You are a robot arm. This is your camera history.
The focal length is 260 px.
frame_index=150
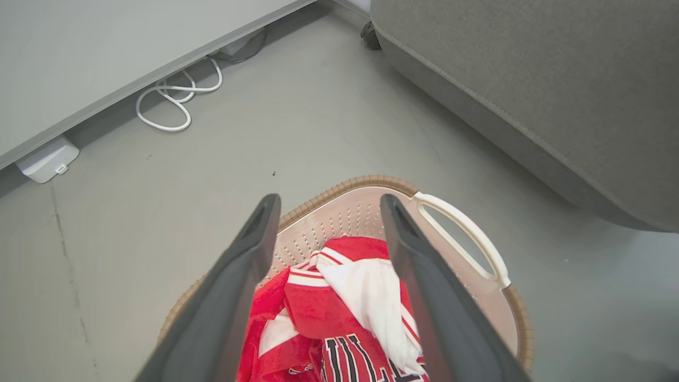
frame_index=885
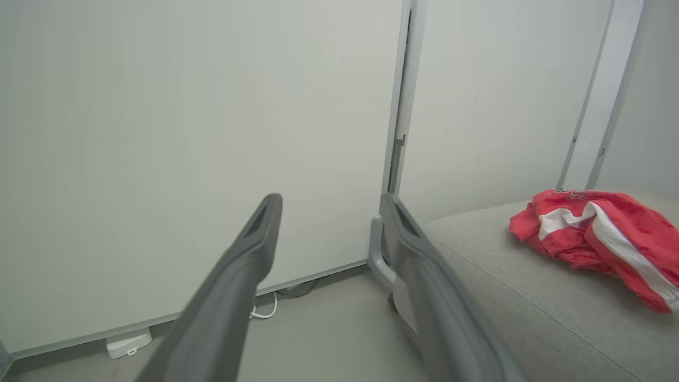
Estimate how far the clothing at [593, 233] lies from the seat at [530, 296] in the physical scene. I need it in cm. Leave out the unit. 13.4
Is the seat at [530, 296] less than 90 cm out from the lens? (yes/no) yes
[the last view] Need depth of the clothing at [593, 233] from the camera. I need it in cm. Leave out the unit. 37.3
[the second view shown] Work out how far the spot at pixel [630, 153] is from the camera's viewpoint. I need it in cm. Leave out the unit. 101.7
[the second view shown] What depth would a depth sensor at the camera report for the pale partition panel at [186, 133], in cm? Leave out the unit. 53.4
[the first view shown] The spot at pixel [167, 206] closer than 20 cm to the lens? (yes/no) no
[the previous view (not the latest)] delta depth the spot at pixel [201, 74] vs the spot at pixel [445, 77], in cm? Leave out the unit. 18.9
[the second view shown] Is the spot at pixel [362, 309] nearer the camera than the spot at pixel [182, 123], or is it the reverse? spot at pixel [182, 123]
